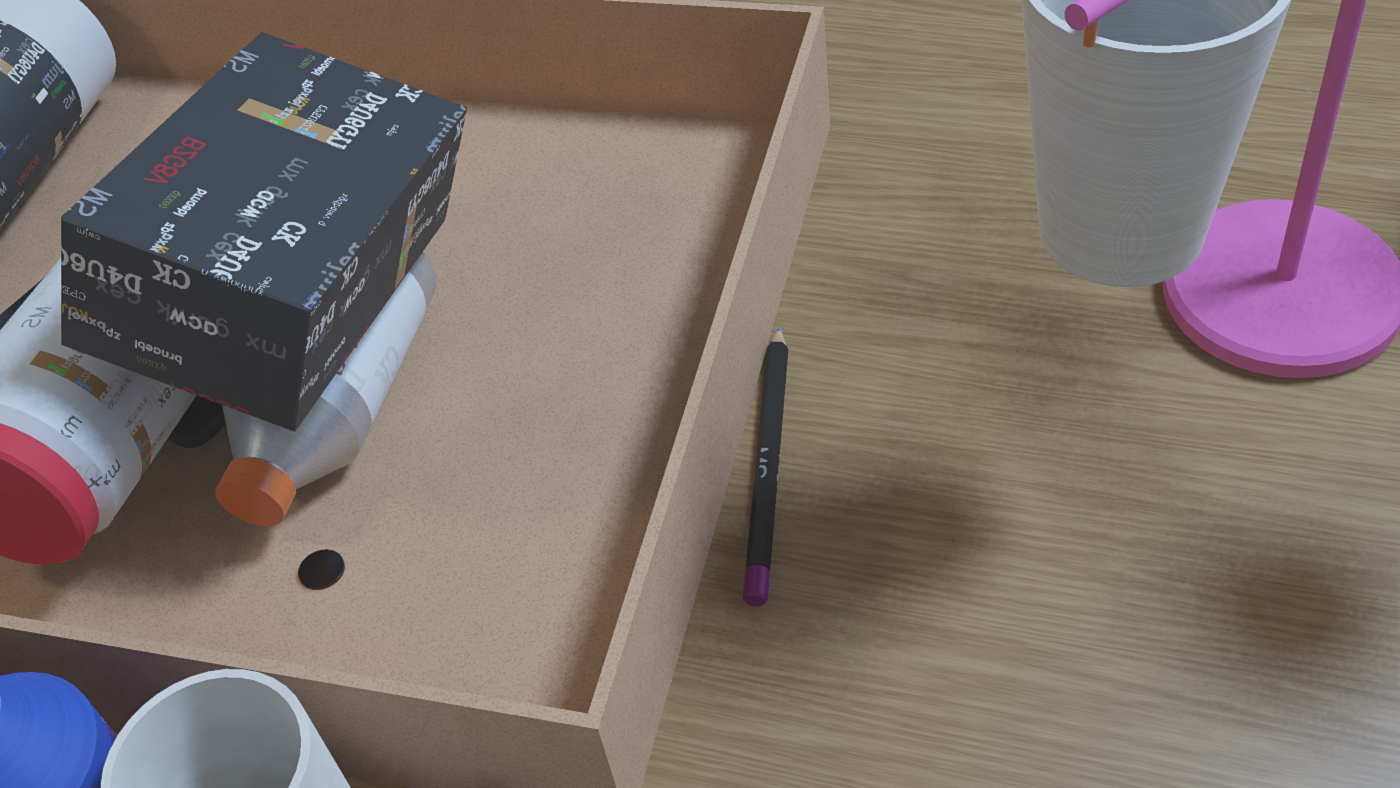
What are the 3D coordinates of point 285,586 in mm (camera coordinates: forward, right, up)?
(667, -175, -81)

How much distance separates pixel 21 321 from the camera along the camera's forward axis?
2.148ft

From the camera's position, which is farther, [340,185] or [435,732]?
[340,185]

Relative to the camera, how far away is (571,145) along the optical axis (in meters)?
0.835

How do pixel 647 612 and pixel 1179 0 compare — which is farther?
pixel 647 612

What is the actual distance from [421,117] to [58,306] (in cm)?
17.0

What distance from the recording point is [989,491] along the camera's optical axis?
2.179 feet

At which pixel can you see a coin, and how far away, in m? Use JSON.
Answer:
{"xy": [321, 569], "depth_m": 0.668}

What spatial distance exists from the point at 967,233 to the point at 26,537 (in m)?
0.444

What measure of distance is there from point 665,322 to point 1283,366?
0.276m

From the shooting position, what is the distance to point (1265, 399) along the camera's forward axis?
2.233 feet

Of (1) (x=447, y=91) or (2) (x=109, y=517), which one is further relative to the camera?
(1) (x=447, y=91)

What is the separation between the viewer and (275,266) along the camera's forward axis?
582 mm

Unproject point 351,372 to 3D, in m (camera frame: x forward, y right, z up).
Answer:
(0.677, -0.149, 0.009)

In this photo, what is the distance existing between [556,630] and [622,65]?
0.326 meters

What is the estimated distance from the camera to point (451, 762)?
57.5 centimetres

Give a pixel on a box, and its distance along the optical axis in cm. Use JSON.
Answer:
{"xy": [259, 229], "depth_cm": 59.5}

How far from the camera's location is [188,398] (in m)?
0.692

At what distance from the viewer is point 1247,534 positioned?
2.090 feet
